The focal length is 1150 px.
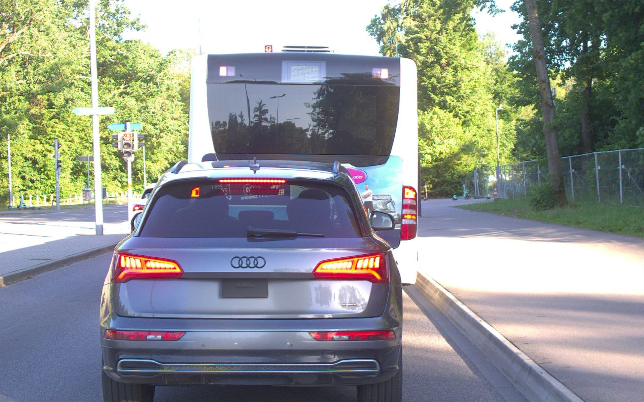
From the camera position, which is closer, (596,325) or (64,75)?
(596,325)

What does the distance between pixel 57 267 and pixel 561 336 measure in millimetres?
11785

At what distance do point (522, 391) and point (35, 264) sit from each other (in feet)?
42.2

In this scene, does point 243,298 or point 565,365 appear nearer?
point 243,298

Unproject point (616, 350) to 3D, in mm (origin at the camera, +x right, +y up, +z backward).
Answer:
(2344, -1205, -9085)

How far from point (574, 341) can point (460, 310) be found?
3.23 metres

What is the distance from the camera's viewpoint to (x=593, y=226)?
94.8 feet

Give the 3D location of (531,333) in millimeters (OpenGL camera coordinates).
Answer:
(1871, -1201, -10146)

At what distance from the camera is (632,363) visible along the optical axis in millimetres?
8349

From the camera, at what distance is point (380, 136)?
12.4 meters

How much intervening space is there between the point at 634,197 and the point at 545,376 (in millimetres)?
30196

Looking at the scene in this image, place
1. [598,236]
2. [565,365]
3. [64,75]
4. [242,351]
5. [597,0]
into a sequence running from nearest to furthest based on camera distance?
[242,351], [565,365], [598,236], [597,0], [64,75]

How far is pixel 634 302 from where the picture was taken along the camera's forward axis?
12278 mm

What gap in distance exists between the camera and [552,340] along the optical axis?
966cm

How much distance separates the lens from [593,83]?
46.2 meters

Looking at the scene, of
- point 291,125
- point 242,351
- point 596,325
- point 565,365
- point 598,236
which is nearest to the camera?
point 242,351

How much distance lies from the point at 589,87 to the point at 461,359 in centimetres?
3840

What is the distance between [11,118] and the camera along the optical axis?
224ft

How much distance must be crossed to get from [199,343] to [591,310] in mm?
6300

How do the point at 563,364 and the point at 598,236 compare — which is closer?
the point at 563,364

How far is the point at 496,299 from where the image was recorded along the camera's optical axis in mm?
12904

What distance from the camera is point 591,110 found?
53.0 m

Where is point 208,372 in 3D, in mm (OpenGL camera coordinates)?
(-633, -990, -6522)
